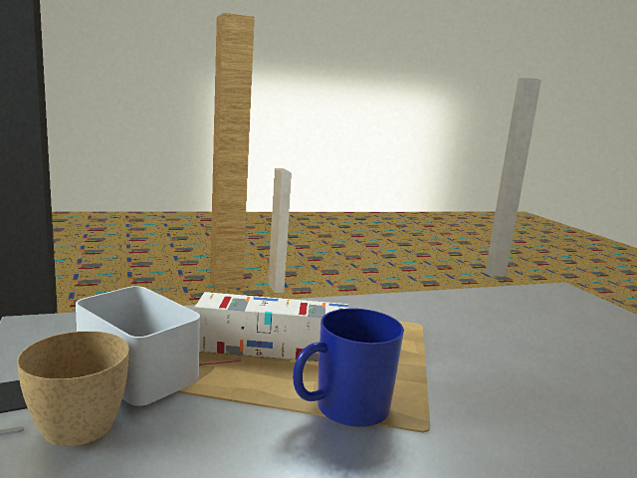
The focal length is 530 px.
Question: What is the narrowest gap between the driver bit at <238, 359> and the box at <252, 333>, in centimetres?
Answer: 1.2

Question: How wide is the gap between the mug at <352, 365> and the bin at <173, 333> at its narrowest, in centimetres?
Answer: 12.4

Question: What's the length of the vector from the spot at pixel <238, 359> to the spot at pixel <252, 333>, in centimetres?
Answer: 3.7

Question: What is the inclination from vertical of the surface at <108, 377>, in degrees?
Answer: 3

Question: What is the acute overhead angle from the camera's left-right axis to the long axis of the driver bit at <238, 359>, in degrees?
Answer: 19

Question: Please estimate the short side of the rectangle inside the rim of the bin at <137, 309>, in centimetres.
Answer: 8.3

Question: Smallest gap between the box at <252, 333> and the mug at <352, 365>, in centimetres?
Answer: 4.7

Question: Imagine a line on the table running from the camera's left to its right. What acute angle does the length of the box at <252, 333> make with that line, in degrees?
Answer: 2

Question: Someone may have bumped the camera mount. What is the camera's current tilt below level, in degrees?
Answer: 15

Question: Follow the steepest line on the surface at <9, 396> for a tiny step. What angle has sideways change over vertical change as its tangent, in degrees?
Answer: 90

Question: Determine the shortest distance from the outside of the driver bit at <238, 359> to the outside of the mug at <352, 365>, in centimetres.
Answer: 11.5

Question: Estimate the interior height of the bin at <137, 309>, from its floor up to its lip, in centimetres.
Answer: 7.6

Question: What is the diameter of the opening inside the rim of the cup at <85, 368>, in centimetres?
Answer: 9.3

